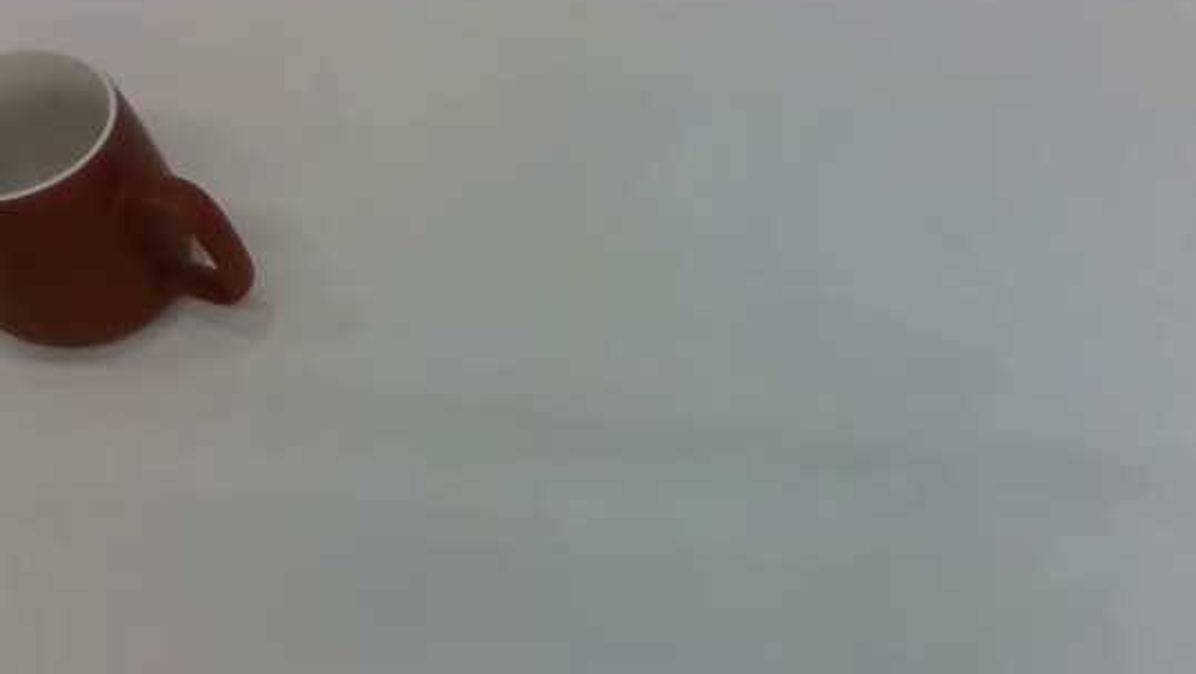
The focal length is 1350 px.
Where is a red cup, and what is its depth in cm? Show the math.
Location: (101, 228)
Edge pixels: (126, 101), (126, 334)
Size in the image = 334 - 101 = 233 px
True size ≈ 9.4 cm
Distance from the camera = focal length * true size / size in the image = 1350 * 9.4 / 233 = 54.5 cm
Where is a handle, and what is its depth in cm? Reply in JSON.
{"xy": [218, 283], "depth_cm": 55.1}
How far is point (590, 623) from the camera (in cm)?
49.9
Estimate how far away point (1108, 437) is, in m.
0.540
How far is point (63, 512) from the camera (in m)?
0.518
